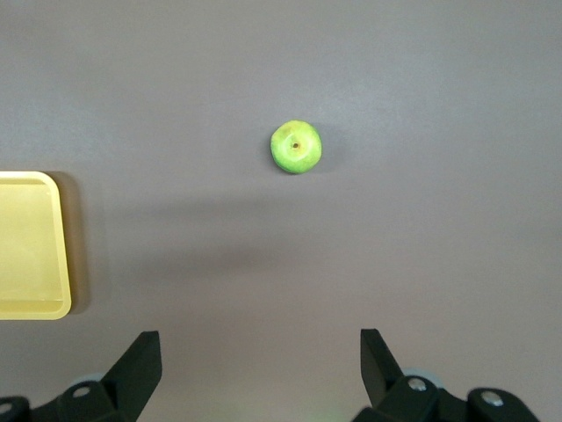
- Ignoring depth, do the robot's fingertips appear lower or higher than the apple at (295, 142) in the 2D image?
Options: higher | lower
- lower
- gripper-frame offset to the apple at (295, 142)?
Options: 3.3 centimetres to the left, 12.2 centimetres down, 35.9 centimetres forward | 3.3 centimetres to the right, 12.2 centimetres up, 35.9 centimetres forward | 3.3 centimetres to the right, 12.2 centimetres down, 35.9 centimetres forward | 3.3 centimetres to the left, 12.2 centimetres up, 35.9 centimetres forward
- 3.3 centimetres to the right, 12.2 centimetres up, 35.9 centimetres forward
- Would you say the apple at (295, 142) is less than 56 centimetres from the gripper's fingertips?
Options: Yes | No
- Yes
